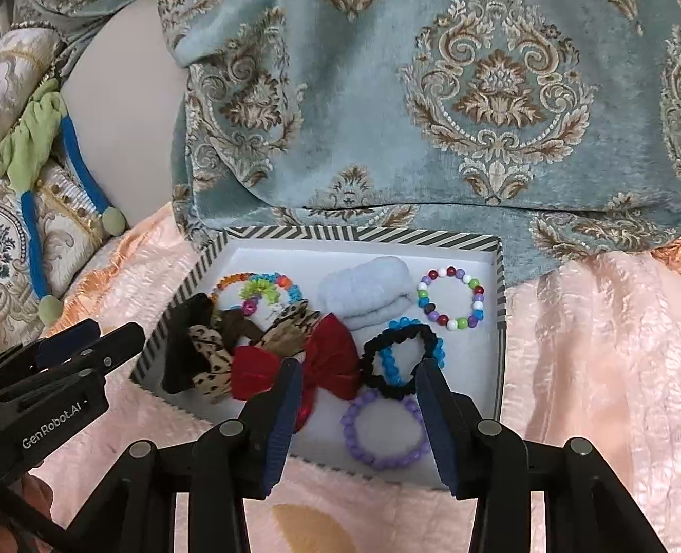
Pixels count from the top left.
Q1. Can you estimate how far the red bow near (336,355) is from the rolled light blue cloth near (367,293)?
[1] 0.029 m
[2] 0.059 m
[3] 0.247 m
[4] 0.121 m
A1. 2

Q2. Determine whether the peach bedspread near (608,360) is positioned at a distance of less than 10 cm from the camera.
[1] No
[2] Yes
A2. 1

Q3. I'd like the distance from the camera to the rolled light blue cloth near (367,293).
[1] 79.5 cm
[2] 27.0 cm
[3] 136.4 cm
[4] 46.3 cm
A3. 2

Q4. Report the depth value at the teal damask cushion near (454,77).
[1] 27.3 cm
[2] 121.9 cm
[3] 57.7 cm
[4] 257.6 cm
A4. 1

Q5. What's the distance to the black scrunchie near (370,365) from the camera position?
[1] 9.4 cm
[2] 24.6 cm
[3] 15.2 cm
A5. 2

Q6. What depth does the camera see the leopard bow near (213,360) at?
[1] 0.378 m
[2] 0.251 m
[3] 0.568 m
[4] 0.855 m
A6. 2

